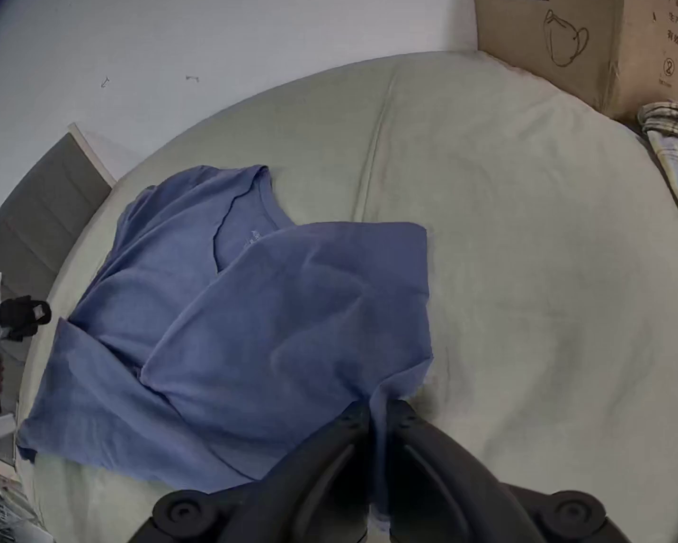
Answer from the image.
Query: Quick one: how much further out is pixel column 546, row 180 than pixel column 216, row 476? (in mm)
Result: 60 mm.
Query: In terms of distance from the camera, does pixel column 540, row 236 exceed pixel column 433, row 447? (yes/no)
Result: Yes.
Query: Looking at this photo, what's the depth of pixel column 461, row 103? (in mm)
Result: 306 mm.
Query: Could you tell me how far apart pixel column 461, row 103 and pixel column 319, row 373 really are? (in mm)
Result: 382 mm.
Query: Need depth of pixel column 599, row 256 from the camera. (in mm)
Result: 125 mm.
Query: Report the point-to-point distance between pixel column 216, row 476 and pixel column 540, row 236. (in mm)
Result: 260 mm.
Query: Please report the distance between the lens and pixel column 319, row 373. (in mm)
Result: 144 mm.
